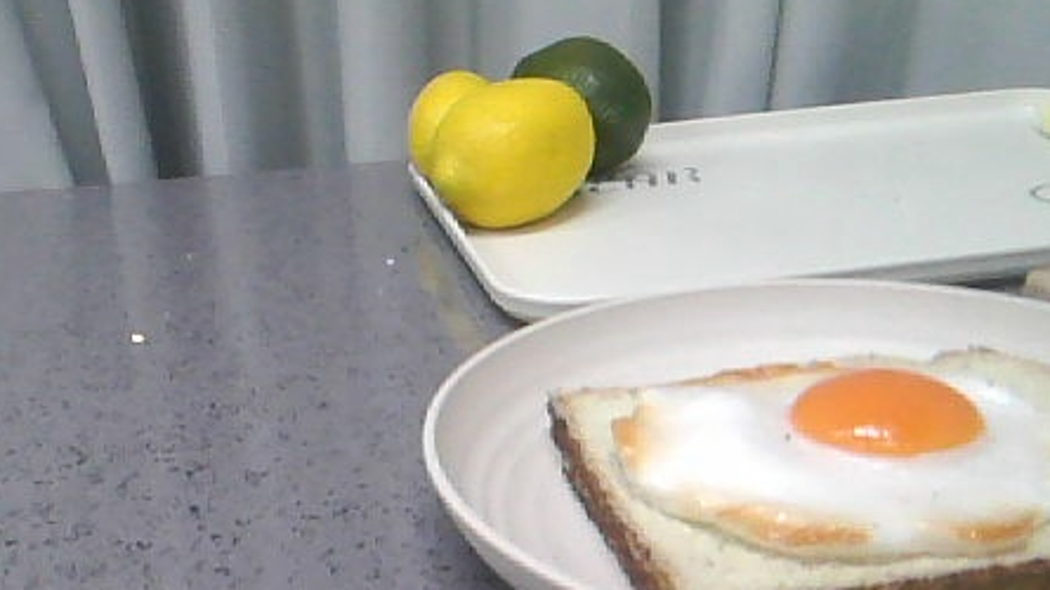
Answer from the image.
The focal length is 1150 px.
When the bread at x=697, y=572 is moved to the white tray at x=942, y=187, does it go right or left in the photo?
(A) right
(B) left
A
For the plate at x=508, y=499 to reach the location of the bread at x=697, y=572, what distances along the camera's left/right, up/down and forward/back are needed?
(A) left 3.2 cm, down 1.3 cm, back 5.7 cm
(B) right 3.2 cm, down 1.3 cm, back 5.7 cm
B
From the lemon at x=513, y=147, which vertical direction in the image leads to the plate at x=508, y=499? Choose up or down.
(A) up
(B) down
B
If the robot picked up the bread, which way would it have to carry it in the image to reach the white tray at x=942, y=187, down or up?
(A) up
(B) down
A
